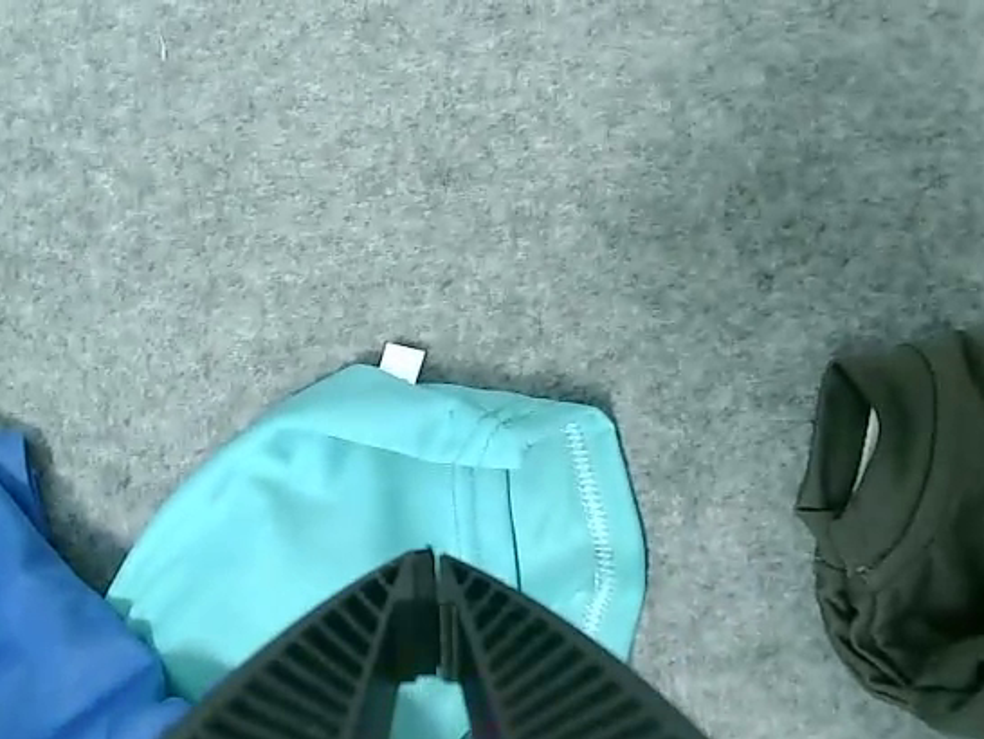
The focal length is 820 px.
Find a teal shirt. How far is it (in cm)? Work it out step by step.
Position in the image: (433, 496)
Opposite edges: (134, 546), (633, 498)
Apparent size = sqrt((633 - 134)^2 + (546 - 498)^2) = 501 px
Physical size ≈ 15.4 cm
Distance = focal length * physical size / apparent size = 820 * 15.4 / 501 = 25.2 cm
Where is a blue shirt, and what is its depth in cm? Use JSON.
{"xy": [2, 649], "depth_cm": 25.2}
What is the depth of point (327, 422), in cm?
24.4
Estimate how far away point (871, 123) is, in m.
0.22
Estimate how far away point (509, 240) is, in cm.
23.8
